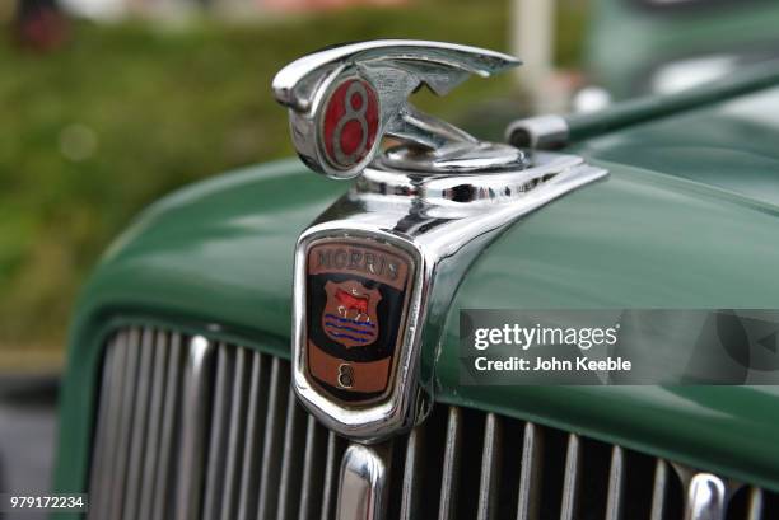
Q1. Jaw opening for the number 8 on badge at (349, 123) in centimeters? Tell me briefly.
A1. It's about 2.4cm across.

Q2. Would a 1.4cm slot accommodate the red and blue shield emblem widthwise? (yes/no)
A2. no

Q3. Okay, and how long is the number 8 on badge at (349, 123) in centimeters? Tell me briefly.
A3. Somewhere around 3.7cm.

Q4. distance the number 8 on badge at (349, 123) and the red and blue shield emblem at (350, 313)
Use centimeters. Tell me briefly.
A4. Close to 7.7cm.

